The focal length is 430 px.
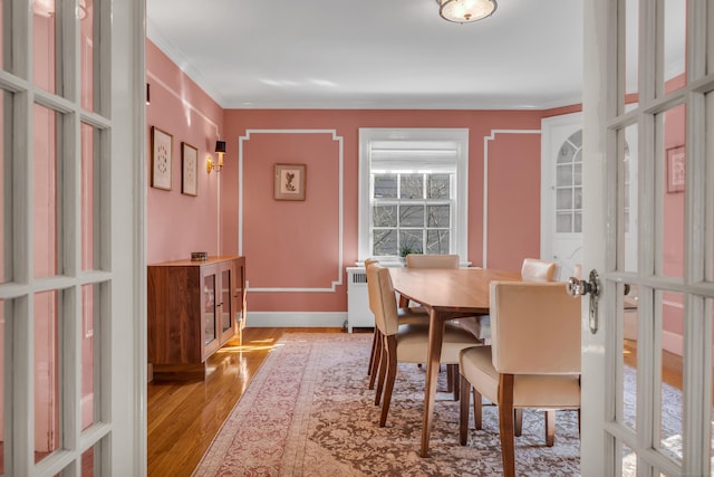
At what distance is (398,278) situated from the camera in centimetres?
301

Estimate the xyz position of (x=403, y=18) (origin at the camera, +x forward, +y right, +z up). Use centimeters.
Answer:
(303, 33, 155)

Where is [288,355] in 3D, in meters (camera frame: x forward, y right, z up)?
(3.76, -0.60, -1.03)

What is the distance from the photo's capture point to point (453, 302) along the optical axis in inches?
78.5

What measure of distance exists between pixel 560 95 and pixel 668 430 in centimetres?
457

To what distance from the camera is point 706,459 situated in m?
0.71

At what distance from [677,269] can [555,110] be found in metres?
4.67

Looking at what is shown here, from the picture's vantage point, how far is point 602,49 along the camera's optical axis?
99cm

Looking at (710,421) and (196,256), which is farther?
(196,256)

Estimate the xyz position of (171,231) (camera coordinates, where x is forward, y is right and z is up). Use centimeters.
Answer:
(355, -154, 6)

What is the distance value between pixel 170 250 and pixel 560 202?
412 centimetres

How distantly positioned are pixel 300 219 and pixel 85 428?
4132mm

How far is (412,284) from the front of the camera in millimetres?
2672

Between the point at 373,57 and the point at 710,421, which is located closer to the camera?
the point at 710,421

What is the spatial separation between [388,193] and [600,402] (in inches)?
166

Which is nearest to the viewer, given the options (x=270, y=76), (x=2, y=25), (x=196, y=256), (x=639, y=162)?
(x=2, y=25)

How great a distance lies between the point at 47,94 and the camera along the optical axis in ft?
2.41

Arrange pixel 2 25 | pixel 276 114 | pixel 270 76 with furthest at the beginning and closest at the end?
pixel 276 114 → pixel 270 76 → pixel 2 25

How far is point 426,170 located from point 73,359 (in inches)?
181

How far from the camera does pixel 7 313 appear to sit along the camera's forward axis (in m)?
0.68

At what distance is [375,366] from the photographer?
9.58ft

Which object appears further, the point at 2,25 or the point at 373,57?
the point at 373,57

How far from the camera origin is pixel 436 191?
5.12 m
